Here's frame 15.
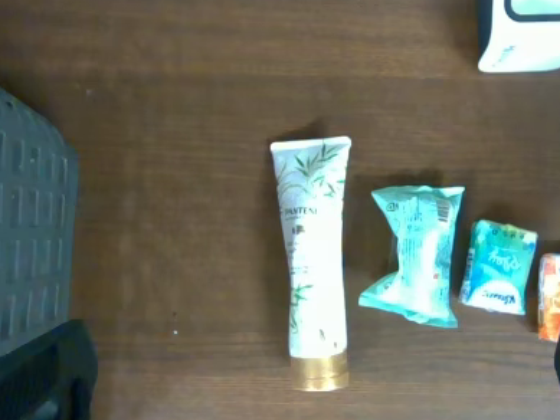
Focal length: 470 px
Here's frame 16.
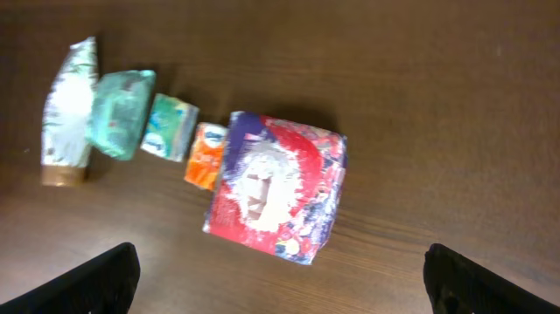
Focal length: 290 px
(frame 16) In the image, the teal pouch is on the left.
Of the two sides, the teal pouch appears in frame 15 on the right.
